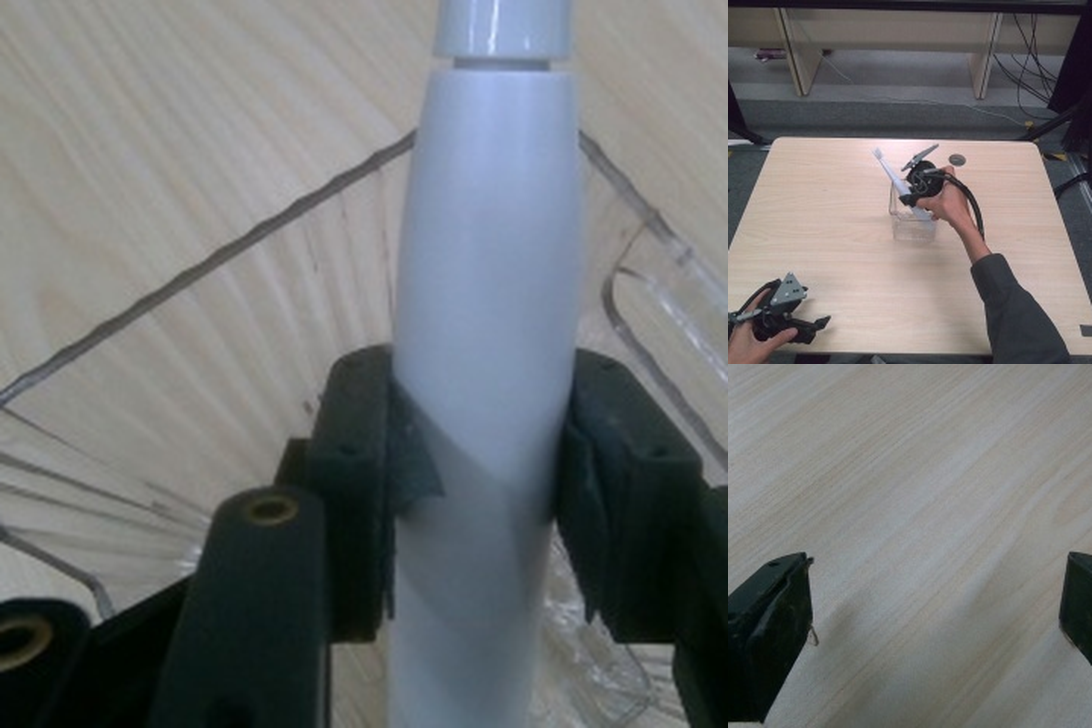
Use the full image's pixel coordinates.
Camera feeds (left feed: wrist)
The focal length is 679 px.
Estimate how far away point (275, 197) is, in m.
0.220
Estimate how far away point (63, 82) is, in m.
0.234
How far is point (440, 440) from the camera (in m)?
0.088
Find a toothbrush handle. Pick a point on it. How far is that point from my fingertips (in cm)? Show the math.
Where the fingertips would meet: at (462, 394), depth ~ 11.2 cm
Toothbrush handle: at (486, 293), depth ~ 8.2 cm
Forward = object depth - fingertip depth = 8.2 - 11.2 = -3.0 cm
Right of the fingertips ~ 0.1 cm
Down from the fingertips ~ -1.4 cm
Distance = sqrt(forward**2 + right**2 + down**2) = sqrt((-3.0)**2 + 0.1**2 + (-1.4)**2) = 3.3 cm
